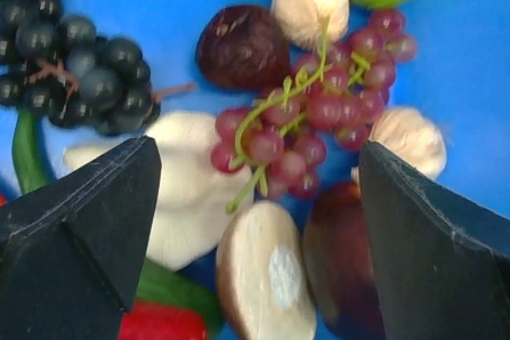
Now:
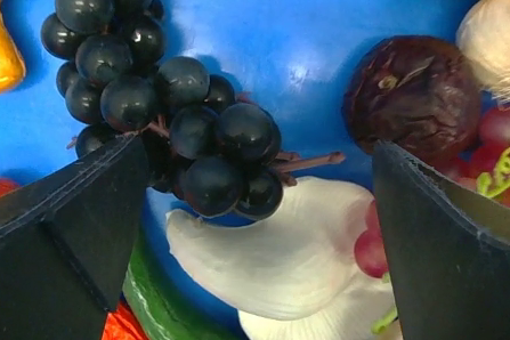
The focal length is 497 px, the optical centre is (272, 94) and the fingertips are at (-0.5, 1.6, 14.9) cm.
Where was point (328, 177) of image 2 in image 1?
[188, 109]
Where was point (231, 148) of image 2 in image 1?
[113, 64]
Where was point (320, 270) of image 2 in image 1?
[186, 180]
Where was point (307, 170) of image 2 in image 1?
[171, 97]
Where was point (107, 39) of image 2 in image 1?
out of view
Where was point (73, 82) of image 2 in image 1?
out of view
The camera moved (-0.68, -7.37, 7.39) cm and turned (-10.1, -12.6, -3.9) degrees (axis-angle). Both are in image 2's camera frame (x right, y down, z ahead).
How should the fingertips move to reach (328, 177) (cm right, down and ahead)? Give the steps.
In image 1: (188, 109)
Lens distortion: small
With the camera's turn undone = (188, 109) rotated by (10.1, 12.6, 3.9) degrees = (300, 19)
Shift in y = 19 − 177 = -158 px
Pixels from centre = 19 − 94 = -75 px
Depth = (focal length × move down − pixels from centre × move ahead) / shift = (497 × (-7.37) − (-75) × 7.39) / (-158) = (-3662.89 − (-554.25)) / (-158) = -3108.64 / (-158) = 19.7 cm
Right of the camera = (x − centre x) × depth / focal length = (328 − 272) × 19.7 / 497 = 2.2 cm
Down from the camera = (y − centre y) × depth / focal length = (177 − 94) × 19.7 / 497 = 3.3 cm
Offset = (right, down, depth) − fingertips = (2.2, 3.3, 19.7) − (-0.5, 1.6, 14.9) = (2.7, 1.7, 4.8) cm
Between the fingers? no
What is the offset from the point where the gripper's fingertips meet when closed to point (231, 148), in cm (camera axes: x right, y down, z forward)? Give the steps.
In image 1: (113, 64)
Lens distortion: small
With the camera's turn undone = (113, 64) rotated by (10.1, 12.6, 3.9) degrees = (230, -30)
Shift in y = -30 − 148 = -178 px
Pixels from centre = -30 − 94 = -124 px
Depth = (focal length × move down − pixels from centre × move ahead) / shift = (497 × (-7.37) − (-124) × 7.39) / (-178) = (-3662.89 − (-916.36)) / (-178) = -2746.53 / (-178) = 15.4 cm
Right of the camera = (x − centre x) × depth / focal length = (231 − 272) × 15.4 / 497 = -1.3 cm
Down from the camera = (y − centre y) × depth / focal length = (148 − 94) × 15.4 / 497 = 1.7 cm
Offset = (right, down, depth) − fingertips = (-1.3, 1.7, 15.4) − (-0.5, 1.6, 14.9) = (-0.8, 0.1, 0.5) cm
Between the fingers? yes
